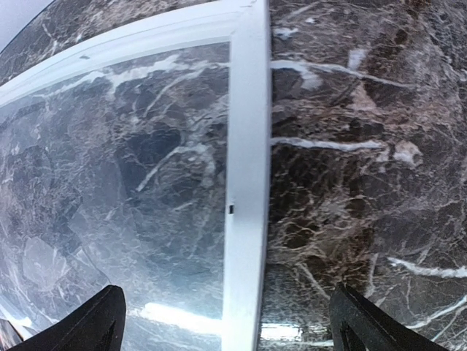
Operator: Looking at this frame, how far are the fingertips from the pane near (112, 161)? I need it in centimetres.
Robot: 12.2
